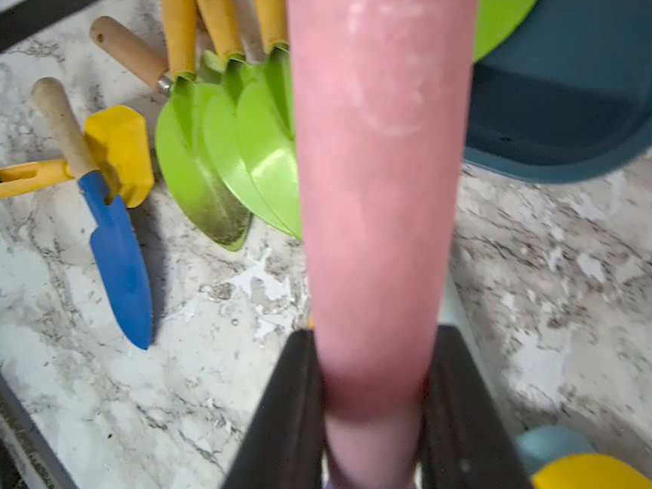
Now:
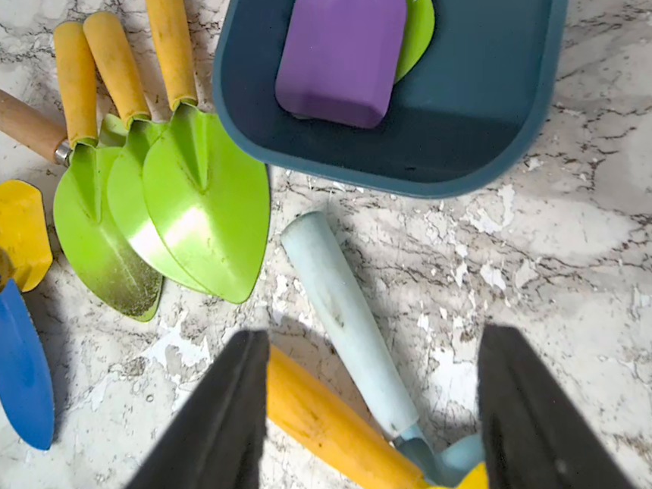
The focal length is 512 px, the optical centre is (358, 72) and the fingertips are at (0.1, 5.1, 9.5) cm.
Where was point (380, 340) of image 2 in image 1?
[460, 310]
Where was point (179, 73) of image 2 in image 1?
[274, 17]
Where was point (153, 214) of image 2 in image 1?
[244, 153]
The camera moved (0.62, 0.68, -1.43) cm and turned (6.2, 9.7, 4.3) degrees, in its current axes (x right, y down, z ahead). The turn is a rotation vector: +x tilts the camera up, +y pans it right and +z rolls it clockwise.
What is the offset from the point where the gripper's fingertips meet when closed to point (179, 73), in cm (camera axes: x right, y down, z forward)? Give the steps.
Match in image 1: (274, 17)
Lens distortion: small
Corrected for the turn = (274, 17) rotated by (-6.2, -9.7, -4.3) degrees = (180, 82)
Disparity in y = 82 - 73 = 9 px, too small to triangulate
Estimated depth ≈ 32.1 cm
Right of the camera = (x - centre x) * depth / focal length = (179 - 358) * 32.1 / 512 = -11.2 cm
Down from the camera = (y - centre y) * depth / focal length = (73 - 72) * 32.1 / 512 = 0.1 cm
Offset = (right, down, depth) - fingertips = (-11.2, 0.1, 32.1) - (0.1, 5.1, 9.5) = (-11.3, -5.0, 22.6) cm
Would the fingertips close on that exact spot? no
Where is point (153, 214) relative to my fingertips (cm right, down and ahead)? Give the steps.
Match in image 1: (244, 153)
Lens distortion: small, but non-square pixels can throw off triangulation
Estimated depth ≈ 29.2 cm
Right of the camera ≈ -11.7 cm
Down from the camera ≈ 7.6 cm
Offset = (right, down, depth) - fingertips = (-11.7, 7.6, 29.2) - (0.1, 5.1, 9.5) = (-11.8, 2.5, 19.7) cm
Would the fingertips close on that exact spot? no
